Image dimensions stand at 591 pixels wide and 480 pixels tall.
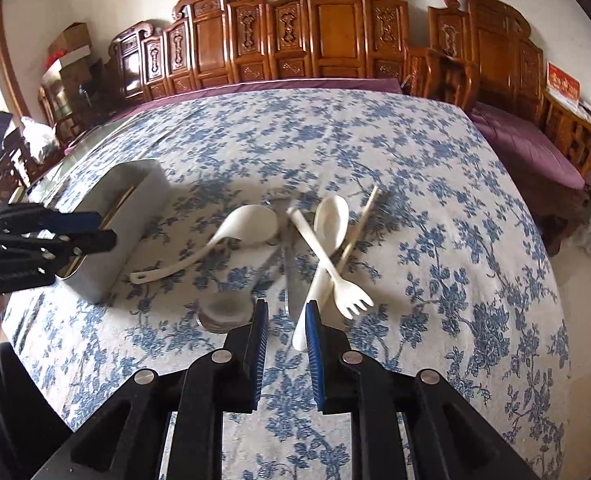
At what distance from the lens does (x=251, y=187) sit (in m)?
0.32

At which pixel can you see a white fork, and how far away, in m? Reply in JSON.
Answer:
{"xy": [329, 265], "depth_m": 0.218}

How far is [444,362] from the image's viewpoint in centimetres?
15.7

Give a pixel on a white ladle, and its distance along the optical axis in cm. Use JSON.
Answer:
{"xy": [252, 224], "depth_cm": 24.8}

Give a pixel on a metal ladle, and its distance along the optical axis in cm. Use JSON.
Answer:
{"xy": [226, 310], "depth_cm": 19.7}

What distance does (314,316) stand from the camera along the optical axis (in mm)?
105

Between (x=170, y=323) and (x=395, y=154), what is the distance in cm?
36.4

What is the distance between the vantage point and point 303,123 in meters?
0.43

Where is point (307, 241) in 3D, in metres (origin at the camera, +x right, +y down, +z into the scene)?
(0.012, 0.001, 0.242)

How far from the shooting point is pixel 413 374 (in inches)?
6.15

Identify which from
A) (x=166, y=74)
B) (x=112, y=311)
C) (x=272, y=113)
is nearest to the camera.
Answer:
(x=112, y=311)

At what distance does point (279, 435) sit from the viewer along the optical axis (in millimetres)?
138

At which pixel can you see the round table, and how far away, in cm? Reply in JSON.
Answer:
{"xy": [432, 183], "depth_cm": 29.4}

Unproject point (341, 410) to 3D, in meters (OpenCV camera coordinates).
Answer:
(0.015, 0.052, 0.064)

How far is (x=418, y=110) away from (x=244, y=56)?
1075 mm

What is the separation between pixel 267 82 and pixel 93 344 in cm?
125.7

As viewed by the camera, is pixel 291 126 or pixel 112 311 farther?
pixel 291 126

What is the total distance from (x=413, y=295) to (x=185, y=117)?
633 millimetres

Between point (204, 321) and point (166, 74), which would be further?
point (166, 74)

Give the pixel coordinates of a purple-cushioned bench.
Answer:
[527, 142]

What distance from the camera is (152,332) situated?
19.6 centimetres

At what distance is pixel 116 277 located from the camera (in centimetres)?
23.9

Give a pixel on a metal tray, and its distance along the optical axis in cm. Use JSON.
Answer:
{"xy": [123, 216], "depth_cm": 24.4}
